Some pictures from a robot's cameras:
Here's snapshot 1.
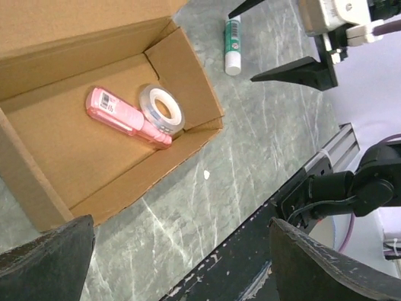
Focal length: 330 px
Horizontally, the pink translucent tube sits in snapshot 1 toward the left.
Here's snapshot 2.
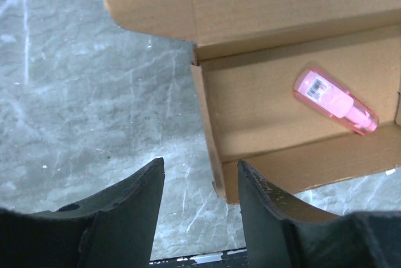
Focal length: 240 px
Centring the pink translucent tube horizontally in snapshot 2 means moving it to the left.
